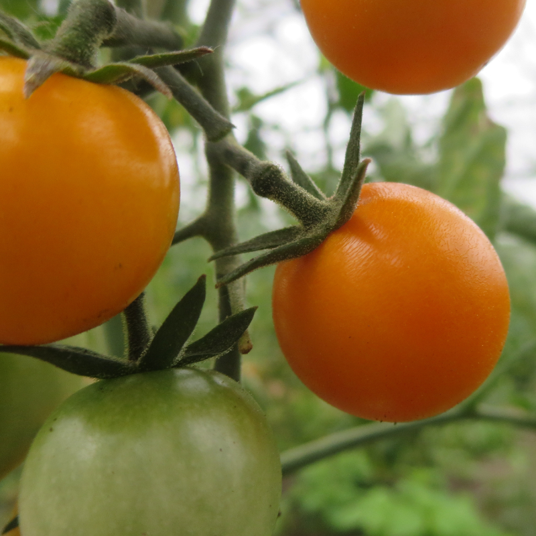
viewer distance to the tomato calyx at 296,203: 10.6 cm
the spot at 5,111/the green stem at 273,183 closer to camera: The spot at 5,111
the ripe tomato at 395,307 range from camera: 9.9 cm
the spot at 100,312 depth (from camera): 9.1 cm
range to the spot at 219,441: 9.7 cm
